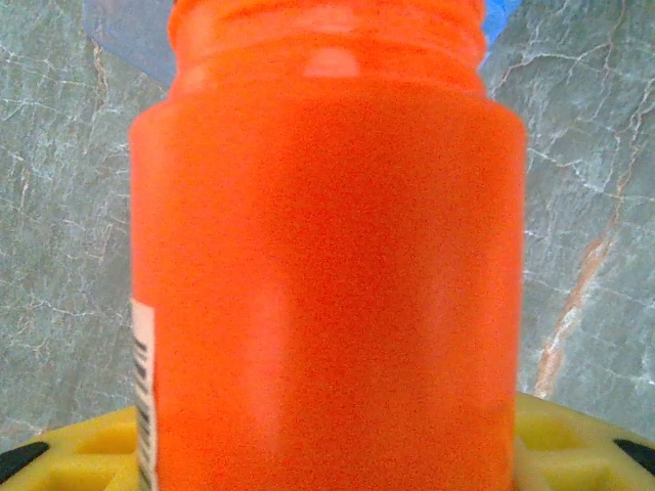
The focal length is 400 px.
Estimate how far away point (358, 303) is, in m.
0.044
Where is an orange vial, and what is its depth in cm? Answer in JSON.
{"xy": [328, 266], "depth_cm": 4.3}
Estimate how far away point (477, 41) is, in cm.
5.7
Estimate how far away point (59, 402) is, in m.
0.143
